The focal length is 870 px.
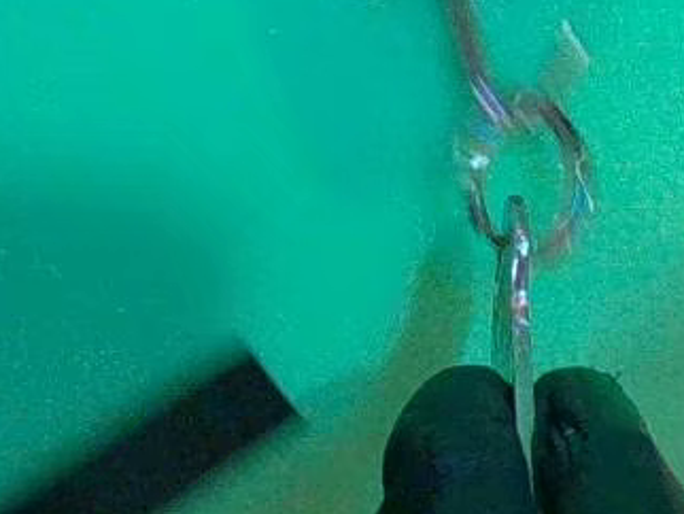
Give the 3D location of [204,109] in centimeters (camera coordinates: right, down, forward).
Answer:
(-1.5, -1.6, 9.9)

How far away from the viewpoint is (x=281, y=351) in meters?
0.111

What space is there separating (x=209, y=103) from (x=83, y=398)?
36 millimetres

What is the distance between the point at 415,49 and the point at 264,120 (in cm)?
2.0

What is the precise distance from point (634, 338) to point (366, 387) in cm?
5.3

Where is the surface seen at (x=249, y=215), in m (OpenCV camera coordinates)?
(-0.011, -0.005, 0.104)

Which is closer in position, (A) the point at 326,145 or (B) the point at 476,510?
(B) the point at 476,510

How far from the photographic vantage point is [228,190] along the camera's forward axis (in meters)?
0.102

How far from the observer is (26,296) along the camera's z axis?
9.6 centimetres

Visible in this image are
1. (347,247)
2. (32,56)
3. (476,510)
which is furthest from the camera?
(347,247)

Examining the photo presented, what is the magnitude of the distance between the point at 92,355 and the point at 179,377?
1.1 cm

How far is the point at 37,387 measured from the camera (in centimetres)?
10.0

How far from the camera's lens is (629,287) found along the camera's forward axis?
0.455 ft

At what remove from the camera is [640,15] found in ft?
0.399

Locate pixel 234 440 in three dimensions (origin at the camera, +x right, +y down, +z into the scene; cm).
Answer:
(-1.4, 2.4, 11.2)

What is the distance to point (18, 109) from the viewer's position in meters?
0.091

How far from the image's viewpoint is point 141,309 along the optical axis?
10.2 cm

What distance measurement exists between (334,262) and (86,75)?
36mm

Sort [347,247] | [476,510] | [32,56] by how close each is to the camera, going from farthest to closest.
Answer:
[347,247]
[32,56]
[476,510]

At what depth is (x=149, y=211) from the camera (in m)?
0.099

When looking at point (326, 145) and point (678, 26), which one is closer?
point (326, 145)

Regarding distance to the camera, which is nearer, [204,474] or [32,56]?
[32,56]

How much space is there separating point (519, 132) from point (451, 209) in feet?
0.046
